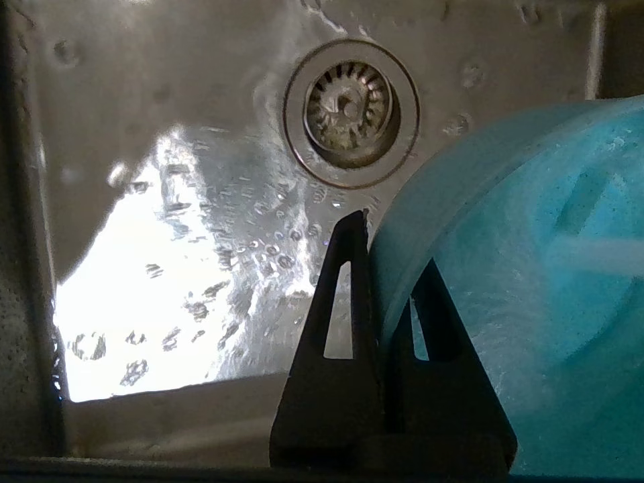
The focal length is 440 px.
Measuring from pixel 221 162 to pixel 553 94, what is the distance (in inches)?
12.15

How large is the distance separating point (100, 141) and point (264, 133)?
11.3 centimetres

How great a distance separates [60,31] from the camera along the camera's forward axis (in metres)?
0.281

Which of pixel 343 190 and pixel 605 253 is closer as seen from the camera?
pixel 605 253

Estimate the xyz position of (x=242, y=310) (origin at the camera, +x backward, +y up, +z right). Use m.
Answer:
(-0.354, -0.056, -0.064)

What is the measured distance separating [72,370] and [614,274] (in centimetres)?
34.3

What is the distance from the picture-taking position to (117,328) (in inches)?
12.83

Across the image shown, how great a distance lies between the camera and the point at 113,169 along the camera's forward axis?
1.002 feet

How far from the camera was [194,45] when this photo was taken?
1.006 ft

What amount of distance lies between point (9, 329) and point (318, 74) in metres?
0.269

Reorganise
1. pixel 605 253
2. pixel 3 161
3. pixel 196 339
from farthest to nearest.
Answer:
pixel 196 339, pixel 3 161, pixel 605 253

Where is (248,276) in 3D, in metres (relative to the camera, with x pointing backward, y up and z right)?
(-0.350, -0.028, -0.058)

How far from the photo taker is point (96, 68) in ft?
0.955

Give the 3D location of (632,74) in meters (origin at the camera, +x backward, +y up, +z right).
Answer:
(-0.368, 0.143, 0.265)

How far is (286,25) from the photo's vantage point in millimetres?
322

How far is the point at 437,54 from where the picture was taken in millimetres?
363

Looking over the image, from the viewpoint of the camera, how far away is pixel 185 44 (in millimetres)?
305

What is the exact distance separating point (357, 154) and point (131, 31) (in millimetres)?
182

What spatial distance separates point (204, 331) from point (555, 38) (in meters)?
0.399

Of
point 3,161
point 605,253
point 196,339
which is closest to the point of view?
point 605,253

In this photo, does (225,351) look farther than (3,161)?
Yes

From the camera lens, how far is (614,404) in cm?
15.4
